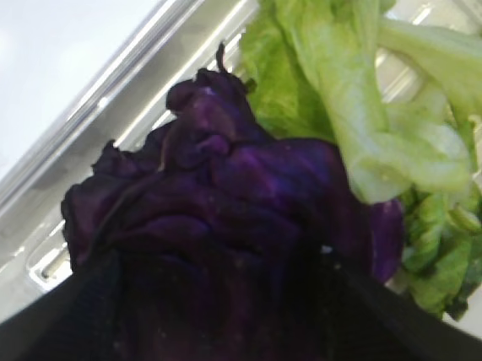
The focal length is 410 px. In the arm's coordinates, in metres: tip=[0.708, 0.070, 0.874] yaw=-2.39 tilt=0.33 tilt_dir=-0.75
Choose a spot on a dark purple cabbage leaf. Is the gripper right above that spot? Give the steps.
Dark purple cabbage leaf: pixel (220, 211)
Going straight down, the gripper lands at: (216, 278)
Error right in the image ≈ 0.001 m
Error up in the image ≈ 0.021 m
Image right, in the arm's axes = (cos(yaw), sin(yaw)) = (cos(-2.39), sin(-2.39)) = (-0.731, -0.683)
Image up, in the arm's axes = (-sin(yaw), cos(yaw)) = (0.683, -0.731)
Move = error right × image right + error up × image up = 0.001 × (-0.731, -0.683) + 0.021 × (0.683, -0.731) = (0.014, -0.016) m
Target = tip + move = (0.708, 0.070) + (0.014, -0.016) = (0.722, 0.054) m
Distance to move = √(0.014² + (-0.016)²) = 0.021 m
Lined up (within 0.02 m)? 0.021 ≥ 0.02, so no
